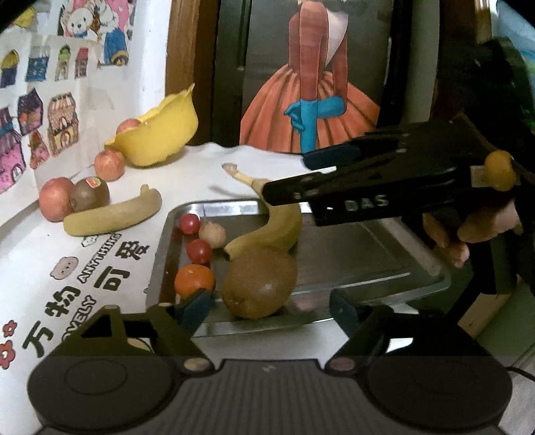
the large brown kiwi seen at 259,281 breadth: 2 inches
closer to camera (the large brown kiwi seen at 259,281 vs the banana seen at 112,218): the large brown kiwi
